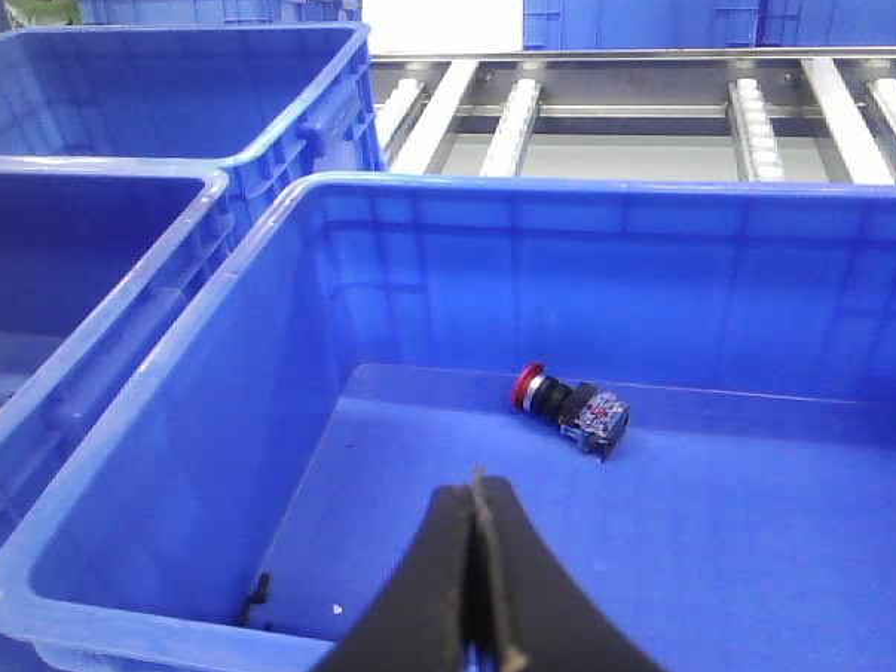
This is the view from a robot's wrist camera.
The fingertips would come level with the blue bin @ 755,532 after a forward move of 0.269 m.
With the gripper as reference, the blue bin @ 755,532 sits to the right.
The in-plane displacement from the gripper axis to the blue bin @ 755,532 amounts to 0.169 m to the right and 0.189 m down.
